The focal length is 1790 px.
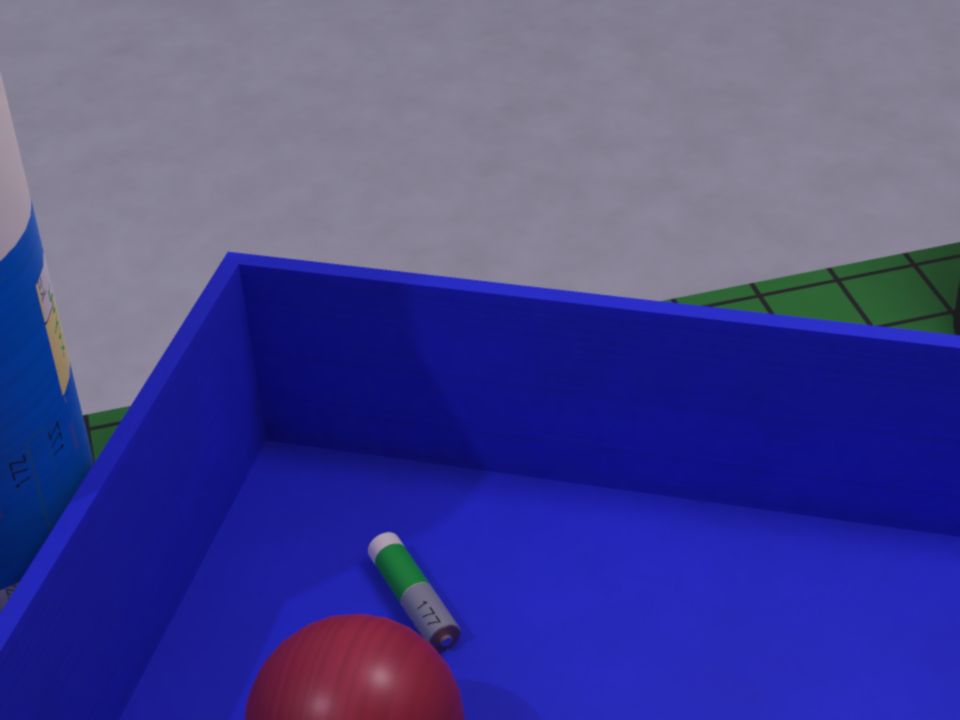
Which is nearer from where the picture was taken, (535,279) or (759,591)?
(759,591)

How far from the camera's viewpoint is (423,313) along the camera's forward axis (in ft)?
1.79

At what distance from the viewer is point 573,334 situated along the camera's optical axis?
536mm

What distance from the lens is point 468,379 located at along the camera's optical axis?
1.830ft

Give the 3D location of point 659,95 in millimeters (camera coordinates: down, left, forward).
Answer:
(-307, -208, 2078)

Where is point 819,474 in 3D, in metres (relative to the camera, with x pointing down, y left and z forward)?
(0.035, -0.103, 0.546)

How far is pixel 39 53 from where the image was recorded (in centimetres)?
222.6

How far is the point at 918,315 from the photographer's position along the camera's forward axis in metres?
0.64

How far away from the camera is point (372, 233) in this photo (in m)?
1.88

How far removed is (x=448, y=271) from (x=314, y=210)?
0.19 meters

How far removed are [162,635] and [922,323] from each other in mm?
288

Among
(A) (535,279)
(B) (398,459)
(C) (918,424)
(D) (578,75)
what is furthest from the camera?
(D) (578,75)

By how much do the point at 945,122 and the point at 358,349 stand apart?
1568mm

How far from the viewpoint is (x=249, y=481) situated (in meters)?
0.58

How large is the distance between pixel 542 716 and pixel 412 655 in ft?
0.21

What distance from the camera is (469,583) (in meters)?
0.54

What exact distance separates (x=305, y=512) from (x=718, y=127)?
1.52 meters

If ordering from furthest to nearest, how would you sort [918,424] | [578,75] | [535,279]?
1. [578,75]
2. [535,279]
3. [918,424]

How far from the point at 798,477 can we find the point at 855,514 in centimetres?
2.2

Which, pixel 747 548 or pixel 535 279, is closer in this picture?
pixel 747 548

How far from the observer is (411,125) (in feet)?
6.73

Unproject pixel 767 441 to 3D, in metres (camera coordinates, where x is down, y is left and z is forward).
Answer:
(0.025, -0.087, 0.543)

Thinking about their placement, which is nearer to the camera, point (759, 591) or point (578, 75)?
point (759, 591)
